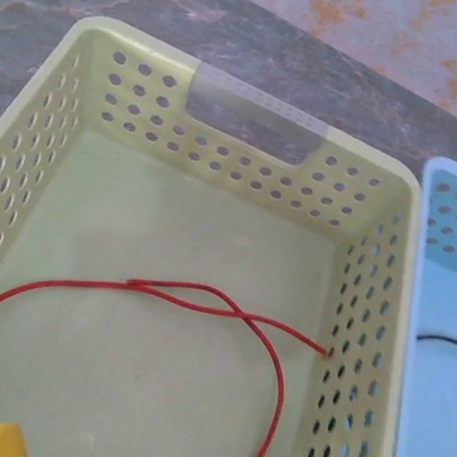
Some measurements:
<question>Is the yellow basket seen at [140, 85] at a distance of less than 4 in from the tips of the gripper fingers? Reply YES or NO.</question>
<answer>NO.</answer>
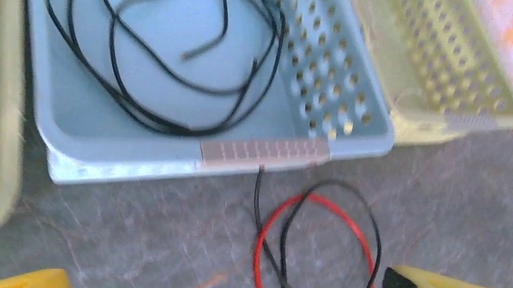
<question>Is the blue basket seen at [264, 153] at a distance of less than 9 in from the tips of the gripper fingers? Reply YES or NO.</question>
<answer>YES.</answer>
